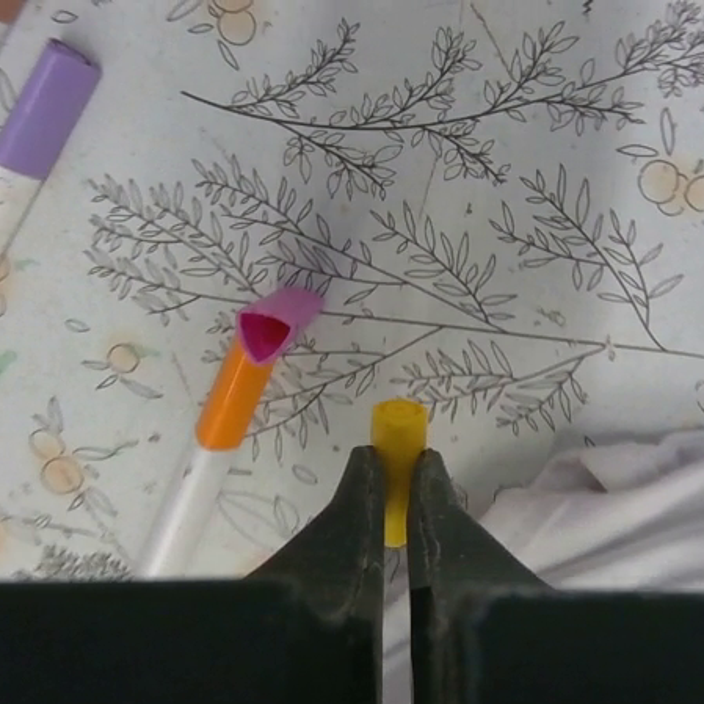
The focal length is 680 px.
**Question:** From the camera's view, to catch the pink cap at (x=275, y=317) before it topples sideways into the yellow cap at (x=400, y=414), put the support on its right or left side?
**Answer:** Right.

**Question:** Which way, left or right in the image, would the pink cap at (x=275, y=317) be shoved if the yellow cap at (x=400, y=414) were pushed straight into it?
**Answer:** Left.

